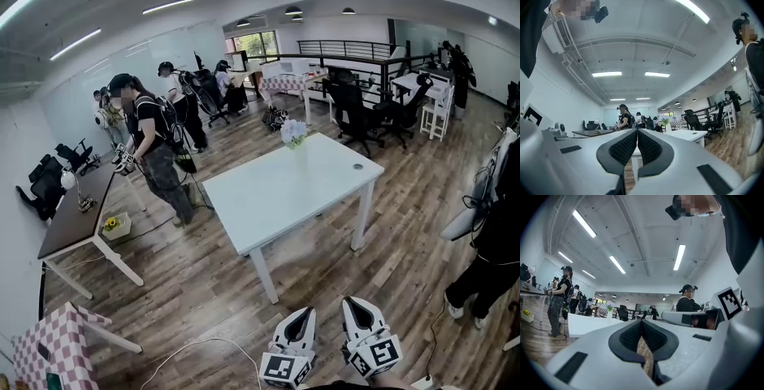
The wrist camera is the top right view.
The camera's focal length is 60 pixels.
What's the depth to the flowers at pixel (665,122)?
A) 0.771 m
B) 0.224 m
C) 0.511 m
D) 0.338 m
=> A) 0.771 m
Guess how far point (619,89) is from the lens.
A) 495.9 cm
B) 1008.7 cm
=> A) 495.9 cm
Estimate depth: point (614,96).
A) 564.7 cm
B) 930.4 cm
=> A) 564.7 cm
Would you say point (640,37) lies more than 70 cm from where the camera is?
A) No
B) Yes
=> B) Yes
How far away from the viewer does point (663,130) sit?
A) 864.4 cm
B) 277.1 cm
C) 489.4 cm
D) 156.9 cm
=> C) 489.4 cm
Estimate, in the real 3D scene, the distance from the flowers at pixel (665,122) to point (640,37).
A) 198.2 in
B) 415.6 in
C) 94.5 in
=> C) 94.5 in
